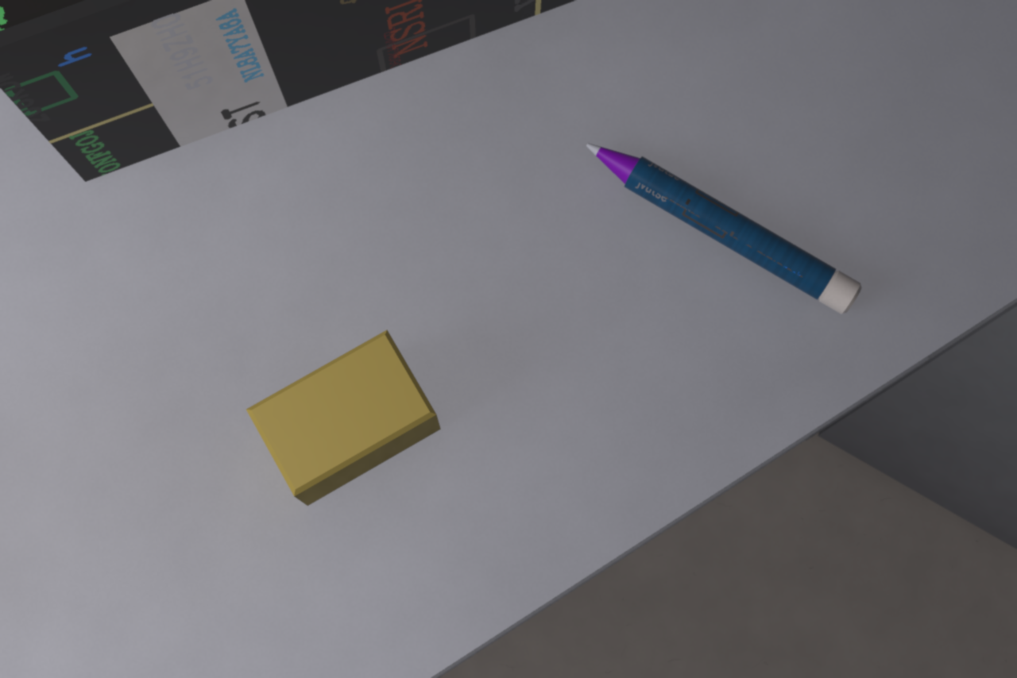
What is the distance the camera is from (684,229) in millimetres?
418

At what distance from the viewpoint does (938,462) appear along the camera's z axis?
2.815ft

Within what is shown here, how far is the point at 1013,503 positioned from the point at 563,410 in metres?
0.54

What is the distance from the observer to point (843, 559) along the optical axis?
37.14 inches

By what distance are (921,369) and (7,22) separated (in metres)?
0.53

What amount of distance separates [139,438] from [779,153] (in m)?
0.21

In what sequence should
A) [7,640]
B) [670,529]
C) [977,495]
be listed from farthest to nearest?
[670,529], [977,495], [7,640]

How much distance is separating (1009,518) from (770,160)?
21.58 inches

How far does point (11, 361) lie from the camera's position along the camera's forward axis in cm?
40.8

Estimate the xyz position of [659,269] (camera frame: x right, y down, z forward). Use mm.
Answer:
(46, -21, 415)

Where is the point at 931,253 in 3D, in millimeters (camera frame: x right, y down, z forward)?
(129, -26, 417)

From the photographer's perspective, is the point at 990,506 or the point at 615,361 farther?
the point at 990,506

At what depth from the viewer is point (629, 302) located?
41.3 centimetres

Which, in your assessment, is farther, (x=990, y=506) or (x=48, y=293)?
(x=990, y=506)

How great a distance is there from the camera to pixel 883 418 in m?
0.84

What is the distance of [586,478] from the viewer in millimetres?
401

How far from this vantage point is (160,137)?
410 mm

